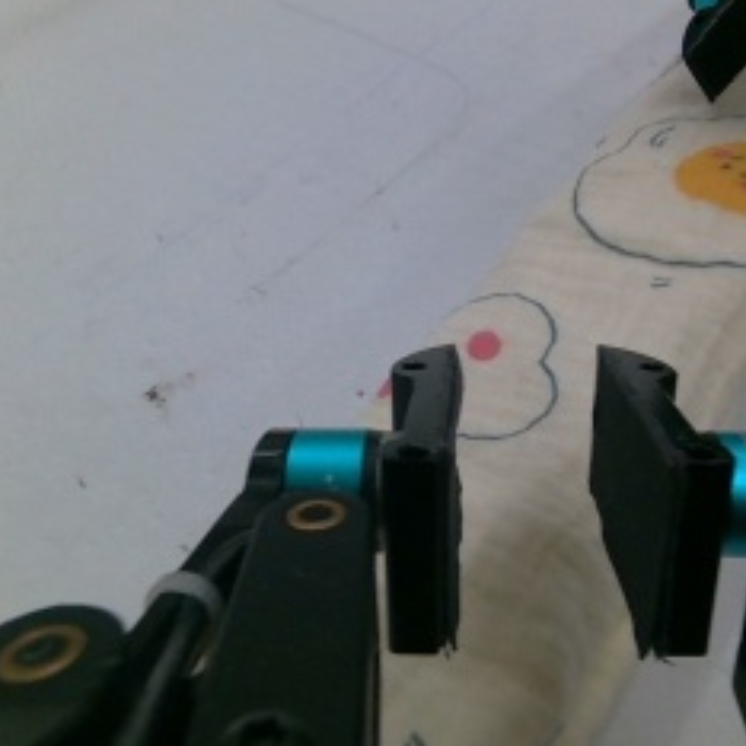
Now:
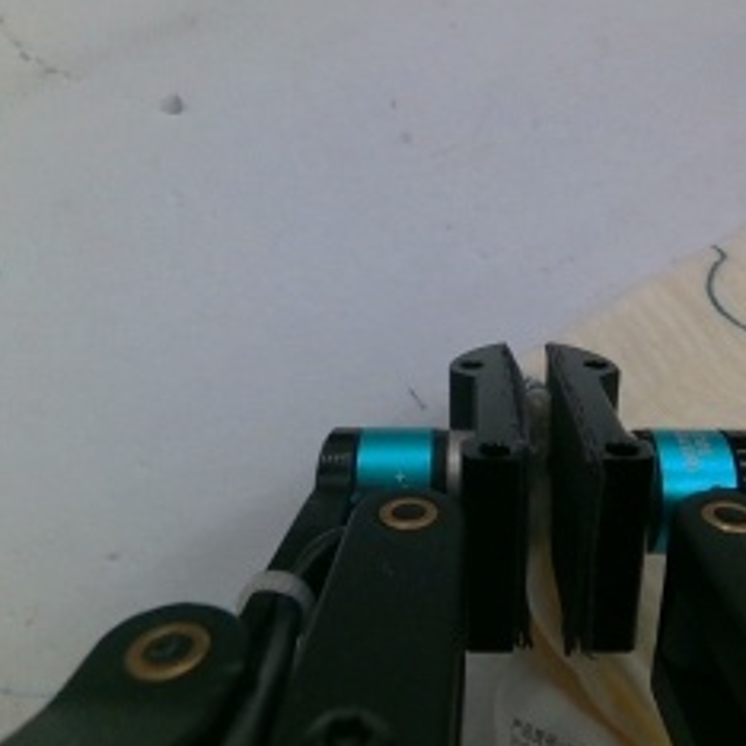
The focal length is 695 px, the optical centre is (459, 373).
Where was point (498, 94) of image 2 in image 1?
[37, 151]
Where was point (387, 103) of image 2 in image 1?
out of view
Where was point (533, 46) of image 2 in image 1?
[70, 113]
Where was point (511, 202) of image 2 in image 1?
[37, 222]
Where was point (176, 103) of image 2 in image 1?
out of view
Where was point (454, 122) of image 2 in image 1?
out of view
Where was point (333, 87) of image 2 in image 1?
out of view
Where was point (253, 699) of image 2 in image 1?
on the gripper
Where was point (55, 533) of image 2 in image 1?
out of view
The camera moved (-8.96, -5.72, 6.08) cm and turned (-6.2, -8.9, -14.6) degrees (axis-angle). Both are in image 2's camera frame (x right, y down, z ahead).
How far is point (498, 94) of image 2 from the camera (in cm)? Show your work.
Same point in image 1: (37, 151)
Lens distortion: small
Corrected for the turn = (37, 151) rotated by (6.2, 8.9, 14.6) degrees = (231, 0)
Disparity in x = 231 - 498 = -267 px
Pixels from centre = 231 - 459 = -228 px
Depth = (focal length · move right - pixels from centre · move ahead) / disparity = (695 · (-8.96) - (-228) · 6.08) / (-267) = (-6227.2 - (-1386.24)) / (-267) = -4840.96 / (-267) = 18.1 cm
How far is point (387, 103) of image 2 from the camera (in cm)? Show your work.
Same point in image 1: out of view, so can't triangulate
Estimated depth ≈ 17.4 cm
